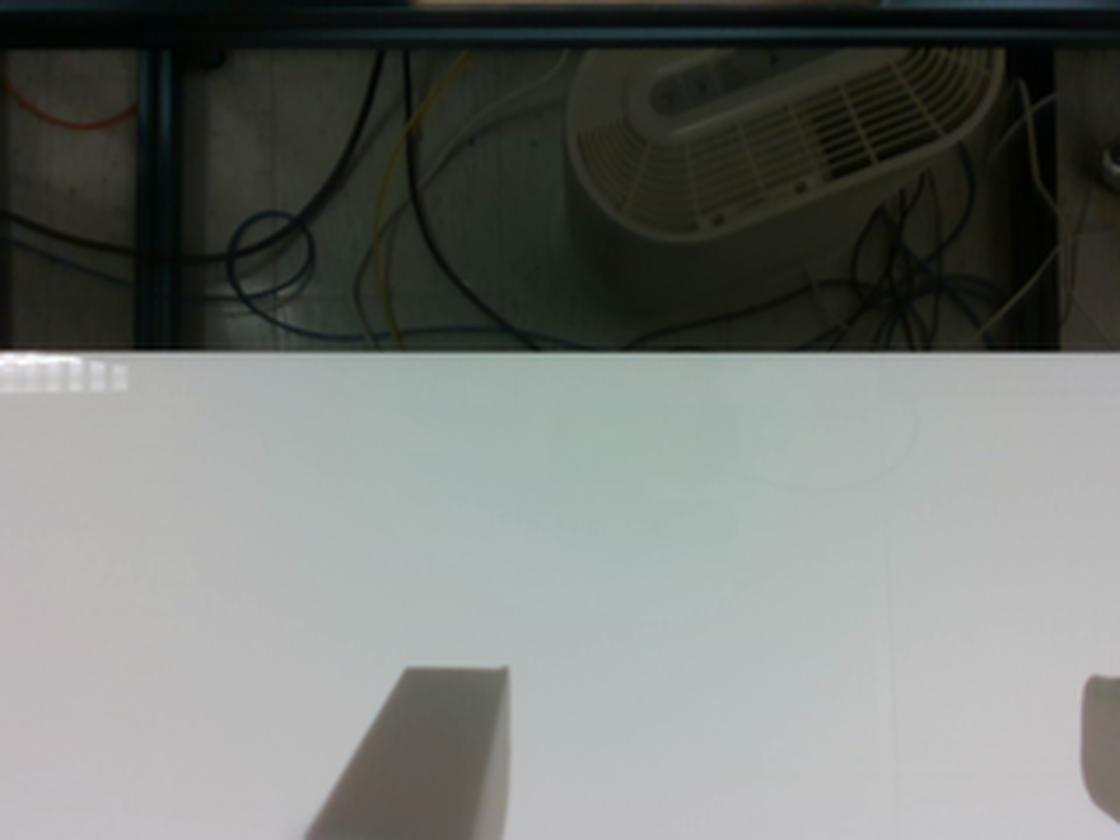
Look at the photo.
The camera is 17.9 inches above the table.
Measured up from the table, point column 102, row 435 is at 0.0 inches.
